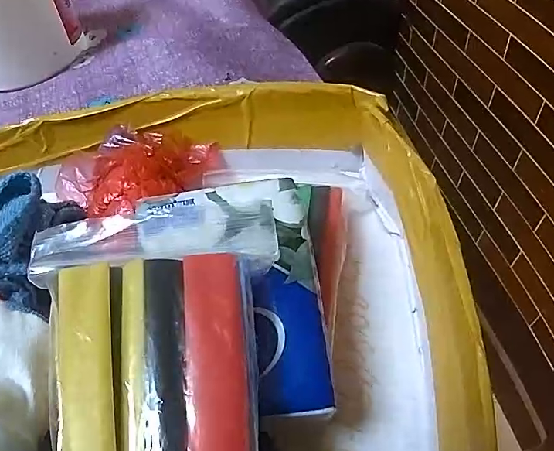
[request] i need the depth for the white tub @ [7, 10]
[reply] Around 24.8 centimeters.
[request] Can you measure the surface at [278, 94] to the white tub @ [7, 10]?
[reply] Around 19.2 centimeters.
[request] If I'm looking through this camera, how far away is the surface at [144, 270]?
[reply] Around 11.5 centimeters.
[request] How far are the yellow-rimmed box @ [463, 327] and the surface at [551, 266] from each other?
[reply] Around 73.5 centimeters.
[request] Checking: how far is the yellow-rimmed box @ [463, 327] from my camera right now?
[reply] Around 13.2 centimeters.
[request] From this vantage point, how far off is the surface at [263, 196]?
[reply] Around 14.8 centimeters.
